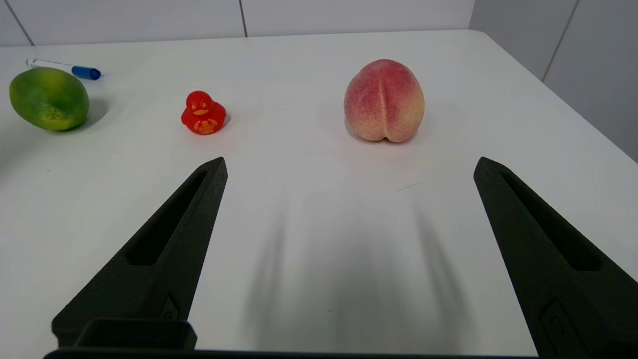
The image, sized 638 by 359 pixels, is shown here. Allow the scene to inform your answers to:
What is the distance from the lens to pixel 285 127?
33.3 cm

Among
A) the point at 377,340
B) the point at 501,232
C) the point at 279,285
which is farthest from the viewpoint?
the point at 279,285

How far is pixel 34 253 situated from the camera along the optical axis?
22.0 cm

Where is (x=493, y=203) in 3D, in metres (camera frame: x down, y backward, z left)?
(0.008, -0.114, -0.062)

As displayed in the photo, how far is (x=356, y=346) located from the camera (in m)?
0.167

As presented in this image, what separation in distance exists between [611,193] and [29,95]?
0.520 m

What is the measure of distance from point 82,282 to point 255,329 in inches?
4.72

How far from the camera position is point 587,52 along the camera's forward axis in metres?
0.711

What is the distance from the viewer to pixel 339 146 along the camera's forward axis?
304 millimetres

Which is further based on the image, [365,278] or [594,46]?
[594,46]

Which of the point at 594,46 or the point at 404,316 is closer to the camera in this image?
the point at 404,316

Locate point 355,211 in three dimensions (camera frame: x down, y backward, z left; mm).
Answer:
(22, -239, -26)

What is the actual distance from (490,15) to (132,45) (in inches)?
29.29

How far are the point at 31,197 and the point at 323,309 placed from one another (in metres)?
0.263

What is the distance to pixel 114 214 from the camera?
246mm

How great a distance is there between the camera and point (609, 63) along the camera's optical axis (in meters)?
0.716

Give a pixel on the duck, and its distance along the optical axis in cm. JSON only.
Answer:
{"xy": [203, 113], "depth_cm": 30.9}

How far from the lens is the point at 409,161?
0.926 ft
